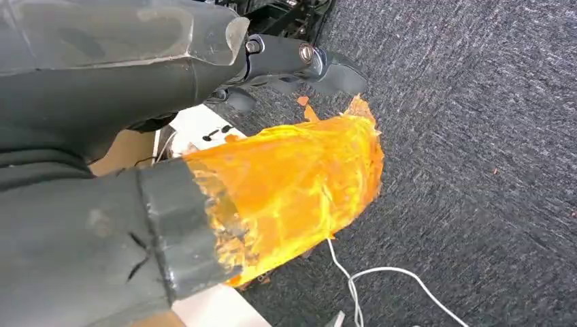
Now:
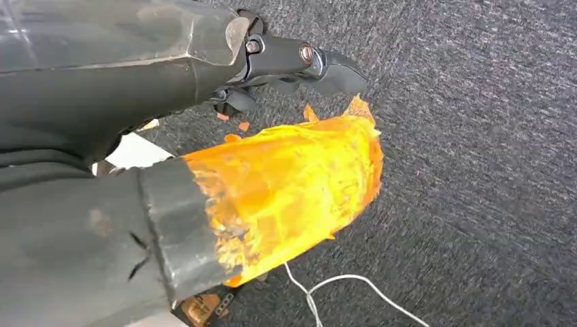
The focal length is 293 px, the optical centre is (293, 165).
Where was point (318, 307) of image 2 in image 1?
[359, 293]
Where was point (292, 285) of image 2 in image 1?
[334, 267]
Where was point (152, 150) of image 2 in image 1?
[211, 117]
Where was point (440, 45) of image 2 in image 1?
[556, 16]
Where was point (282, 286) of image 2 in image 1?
[324, 266]
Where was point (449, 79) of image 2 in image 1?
[559, 61]
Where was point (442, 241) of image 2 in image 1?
[513, 251]
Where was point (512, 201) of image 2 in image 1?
out of view
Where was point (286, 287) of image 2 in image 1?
[328, 267]
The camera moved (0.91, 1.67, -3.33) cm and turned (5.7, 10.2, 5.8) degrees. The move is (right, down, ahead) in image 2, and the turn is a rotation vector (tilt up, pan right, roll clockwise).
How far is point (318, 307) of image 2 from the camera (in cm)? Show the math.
Match in image 1: (359, 293)
Lens distortion: small
Corrected for the turn = (359, 293) rotated by (-5.7, -10.2, -5.8) degrees = (322, 320)
Parallax in y = 320 − 307 = 13 px
Pixels from centre = 320 − 165 = 155 px
Depth = (focal length × move down − pixels from centre × move ahead) ÷ parallax = (293 × 1.67 − 155 × (-3.33)) ÷ 13 = (489.31 − (-516.15)) ÷ 13 = 1005.46 ÷ 13 = 77.3 cm
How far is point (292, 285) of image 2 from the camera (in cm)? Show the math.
Match in image 1: (334, 267)
Lens distortion: small
Corrected for the turn = (334, 267) rotated by (-5.7, -10.2, -5.8) degrees = (294, 297)
Parallax in y = 297 − 285 = 12 px
Pixels from centre = 297 − 165 = 132 px
Depth = (focal length × move down − pixels from centre × move ahead) ÷ parallax = (293 × 1.67 − 132 × (-3.33)) ÷ 12 = (489.31 − (-439.56)) ÷ 12 = 928.87 ÷ 12 = 77.4 cm
